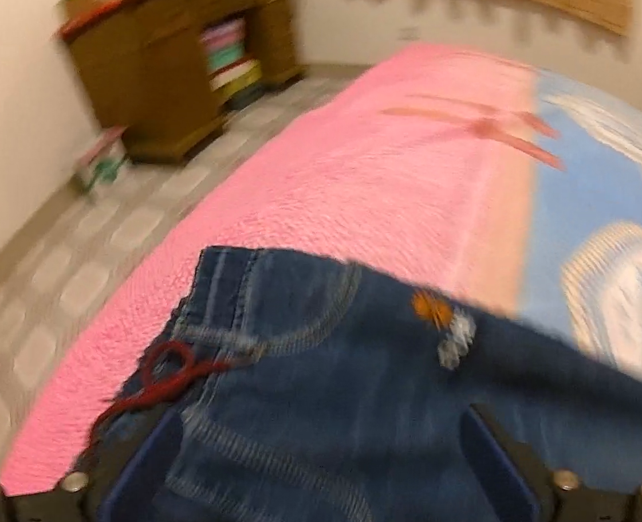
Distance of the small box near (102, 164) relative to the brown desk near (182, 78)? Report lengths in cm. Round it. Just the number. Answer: 50
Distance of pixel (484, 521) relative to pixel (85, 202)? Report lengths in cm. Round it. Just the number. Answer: 175
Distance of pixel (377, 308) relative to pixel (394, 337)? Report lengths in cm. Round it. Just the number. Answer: 2
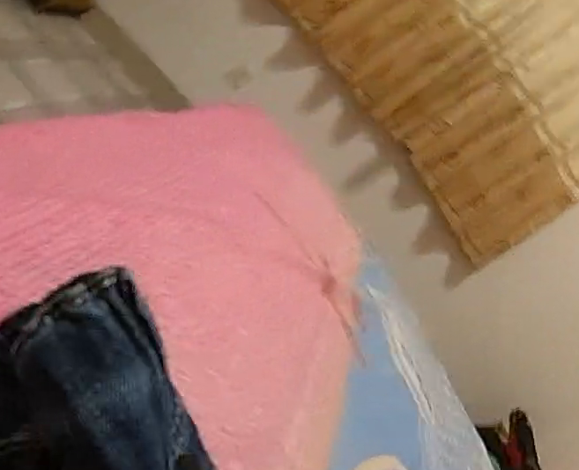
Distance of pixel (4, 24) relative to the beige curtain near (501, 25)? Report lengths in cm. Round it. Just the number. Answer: 182
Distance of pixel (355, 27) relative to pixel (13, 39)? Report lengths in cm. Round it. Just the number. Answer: 125
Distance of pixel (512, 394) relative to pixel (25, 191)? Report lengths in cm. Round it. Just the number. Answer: 255
